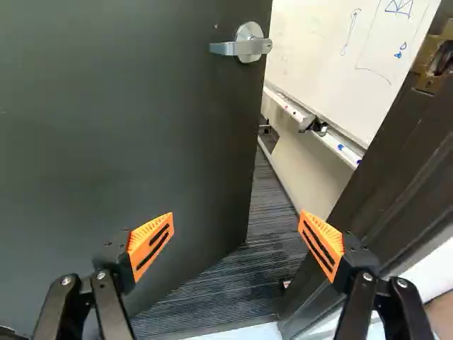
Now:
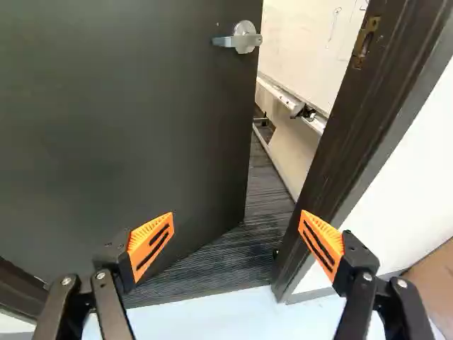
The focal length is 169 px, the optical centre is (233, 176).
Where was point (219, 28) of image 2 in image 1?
[217, 32]
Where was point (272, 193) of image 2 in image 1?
[275, 208]
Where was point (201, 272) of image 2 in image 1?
[199, 305]
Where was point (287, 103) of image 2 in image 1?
[293, 113]
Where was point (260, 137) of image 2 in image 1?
[263, 146]
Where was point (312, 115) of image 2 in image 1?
[324, 128]
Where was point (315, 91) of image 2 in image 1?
[326, 101]
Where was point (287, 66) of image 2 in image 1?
[294, 73]
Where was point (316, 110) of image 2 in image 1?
[327, 124]
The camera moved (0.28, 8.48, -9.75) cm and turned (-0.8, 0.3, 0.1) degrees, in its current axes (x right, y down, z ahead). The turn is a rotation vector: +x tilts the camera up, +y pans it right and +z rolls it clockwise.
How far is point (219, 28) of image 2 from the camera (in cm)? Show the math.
In image 1: (217, 32)
Lens distortion: small
With the camera's turn undone = (217, 32) rotated by (0.8, -0.3, -0.1) degrees = (216, 28)
Disparity in x = 216 - 219 = -3 px, too small to triangulate
Depth ≈ 46.1 cm
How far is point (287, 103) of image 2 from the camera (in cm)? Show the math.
In image 1: (293, 113)
Lens distortion: small
With the camera's turn undone = (293, 113) rotated by (0.8, -0.3, -0.1) degrees = (292, 110)
Disparity in y = 110 - 103 = 7 px, too small to triangulate
Depth ≈ 109.3 cm
